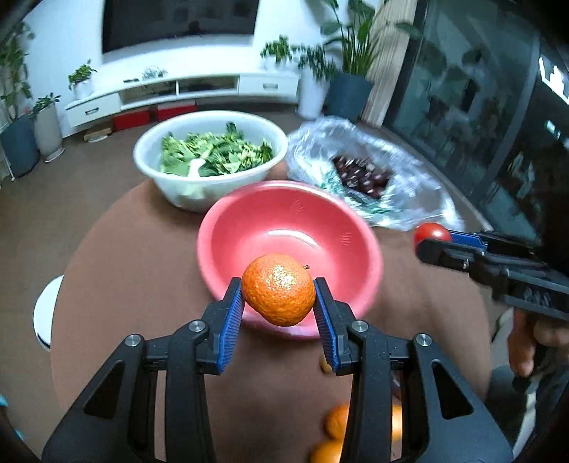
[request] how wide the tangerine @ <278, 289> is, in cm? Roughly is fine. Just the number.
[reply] 4
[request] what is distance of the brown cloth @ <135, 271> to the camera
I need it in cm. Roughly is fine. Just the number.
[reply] 23
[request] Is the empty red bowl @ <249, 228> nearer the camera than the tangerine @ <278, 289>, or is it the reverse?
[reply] tangerine
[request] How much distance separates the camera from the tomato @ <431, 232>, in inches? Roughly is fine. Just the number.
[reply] 5
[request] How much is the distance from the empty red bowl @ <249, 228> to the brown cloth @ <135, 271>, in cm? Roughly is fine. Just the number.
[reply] 16
